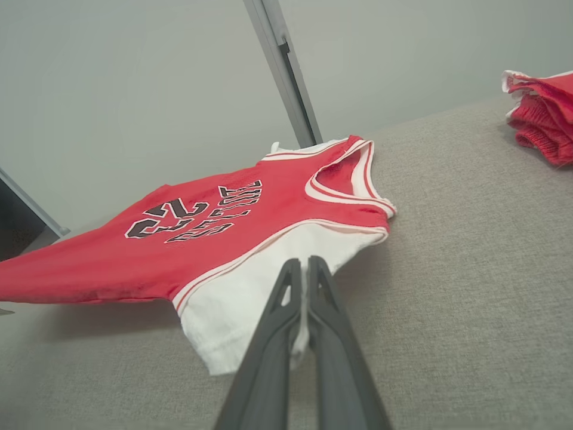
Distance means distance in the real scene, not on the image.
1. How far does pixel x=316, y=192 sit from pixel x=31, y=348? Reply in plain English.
From pixel x=31, y=348 to pixel x=316, y=192 it is 36.3 centimetres.
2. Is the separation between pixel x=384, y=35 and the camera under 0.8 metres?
Yes
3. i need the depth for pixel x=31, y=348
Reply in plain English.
From the lens, pixel x=31, y=348 is about 32.2 centimetres away.
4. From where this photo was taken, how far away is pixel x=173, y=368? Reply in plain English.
In camera coordinates, pixel x=173, y=368 has a depth of 22.8 centimetres.
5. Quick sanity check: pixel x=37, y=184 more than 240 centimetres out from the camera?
No
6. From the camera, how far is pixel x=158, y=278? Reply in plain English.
Pixel x=158, y=278 lies at roughly 23.5 centimetres from the camera.
